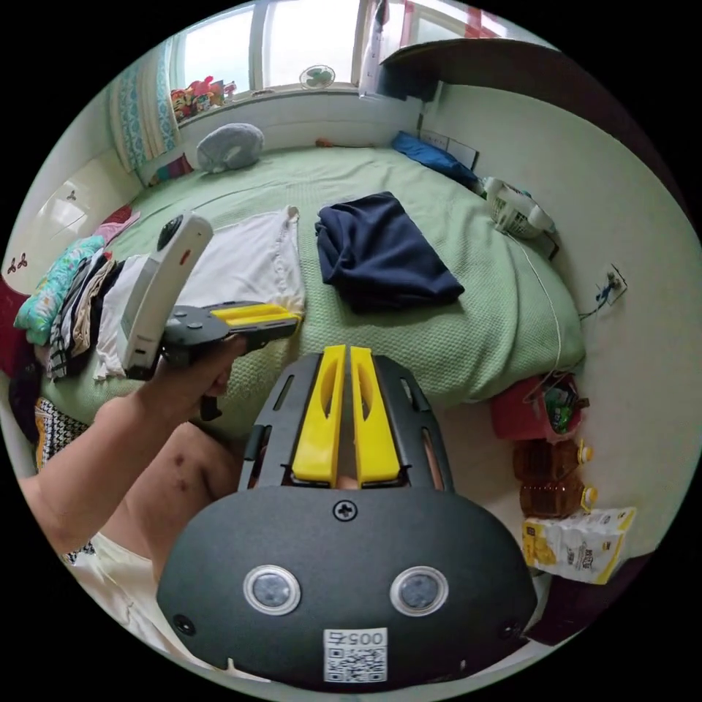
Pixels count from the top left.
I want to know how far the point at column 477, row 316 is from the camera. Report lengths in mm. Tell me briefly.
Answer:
Its depth is about 325 mm.
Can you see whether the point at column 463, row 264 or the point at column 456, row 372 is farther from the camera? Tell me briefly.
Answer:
The point at column 463, row 264 is the more distant one.
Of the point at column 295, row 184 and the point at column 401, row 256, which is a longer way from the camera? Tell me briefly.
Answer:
That's the point at column 295, row 184.
